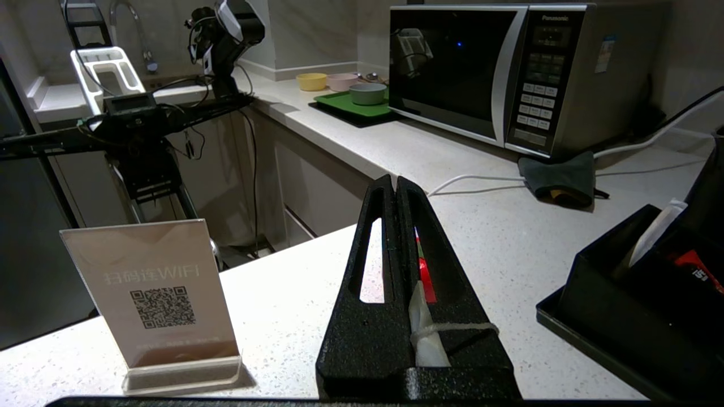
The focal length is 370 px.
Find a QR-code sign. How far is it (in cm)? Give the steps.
Pixel: (164, 308)
Edges: (137, 310), (191, 304)
Span in the image = √((191 - 137)² + (310 - 304)²) = 54 px
Actual span ≈ 4.3 cm
Depth = focal length · actual span / span in the image = 370 · 4.3 / 54 = 29.5 cm
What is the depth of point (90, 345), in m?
0.359
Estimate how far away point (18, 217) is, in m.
1.232
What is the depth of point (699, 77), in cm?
71.4
